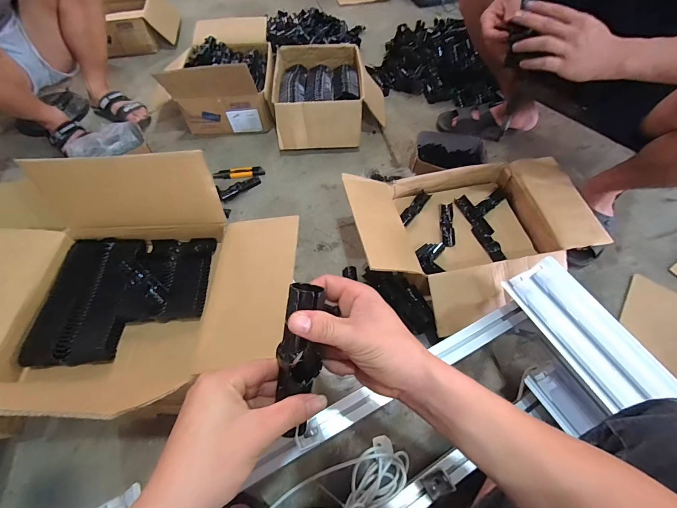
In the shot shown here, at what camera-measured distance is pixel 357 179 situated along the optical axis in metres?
0.751

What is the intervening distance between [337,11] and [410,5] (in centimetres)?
36.5

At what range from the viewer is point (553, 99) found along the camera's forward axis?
3.031ft

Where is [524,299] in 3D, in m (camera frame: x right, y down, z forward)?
(0.332, 0.082, 0.575)

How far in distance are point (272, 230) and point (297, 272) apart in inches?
12.06

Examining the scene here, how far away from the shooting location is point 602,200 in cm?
84.3

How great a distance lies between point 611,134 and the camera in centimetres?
81.8

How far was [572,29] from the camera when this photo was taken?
1.747 ft

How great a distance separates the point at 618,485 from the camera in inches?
8.89

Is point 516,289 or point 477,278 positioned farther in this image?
point 477,278

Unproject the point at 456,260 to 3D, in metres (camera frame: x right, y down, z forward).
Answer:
(0.277, 0.016, 0.757)

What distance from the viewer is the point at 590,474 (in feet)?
0.748

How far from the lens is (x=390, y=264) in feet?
2.105

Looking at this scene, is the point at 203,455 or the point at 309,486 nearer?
the point at 203,455

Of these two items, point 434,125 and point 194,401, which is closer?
point 194,401

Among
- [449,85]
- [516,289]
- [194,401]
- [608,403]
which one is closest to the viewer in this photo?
[194,401]

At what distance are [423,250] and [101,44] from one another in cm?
117.4

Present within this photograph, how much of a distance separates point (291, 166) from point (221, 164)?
226 mm

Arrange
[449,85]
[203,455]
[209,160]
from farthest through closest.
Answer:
[449,85] > [209,160] > [203,455]

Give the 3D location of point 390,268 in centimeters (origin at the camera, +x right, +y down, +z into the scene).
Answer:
(10.1, 2.8, 63.1)

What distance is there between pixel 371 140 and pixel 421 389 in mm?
959

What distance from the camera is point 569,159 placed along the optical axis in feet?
3.667

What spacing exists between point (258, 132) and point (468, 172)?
69.7 centimetres
